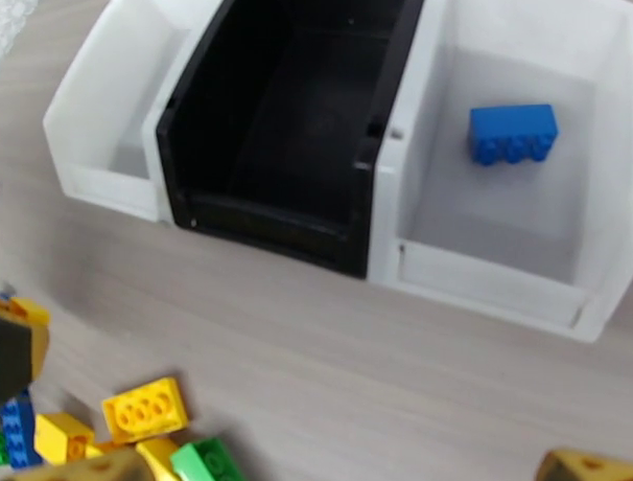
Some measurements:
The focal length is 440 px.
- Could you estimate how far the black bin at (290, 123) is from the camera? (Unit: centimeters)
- About 28cm from the camera.
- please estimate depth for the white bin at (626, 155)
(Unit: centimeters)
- 16cm from the camera.
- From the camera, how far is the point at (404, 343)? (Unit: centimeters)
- Estimated at 23cm.
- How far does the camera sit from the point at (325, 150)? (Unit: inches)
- Its depth is about 11in.
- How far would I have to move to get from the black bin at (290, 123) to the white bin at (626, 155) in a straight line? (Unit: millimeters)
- I'd say 202mm.
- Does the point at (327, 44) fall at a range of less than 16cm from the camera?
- no
